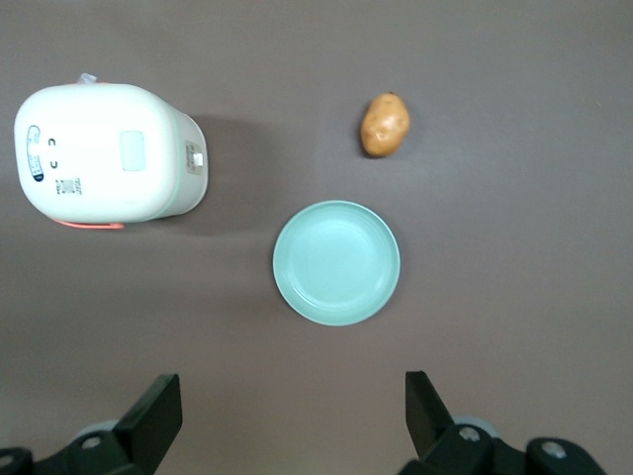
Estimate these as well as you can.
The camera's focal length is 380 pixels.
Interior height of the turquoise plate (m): 0.014
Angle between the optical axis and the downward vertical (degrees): 6
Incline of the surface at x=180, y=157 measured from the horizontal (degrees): 89
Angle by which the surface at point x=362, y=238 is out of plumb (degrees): 84
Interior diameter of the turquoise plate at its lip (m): 0.183
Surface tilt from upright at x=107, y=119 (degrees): 86
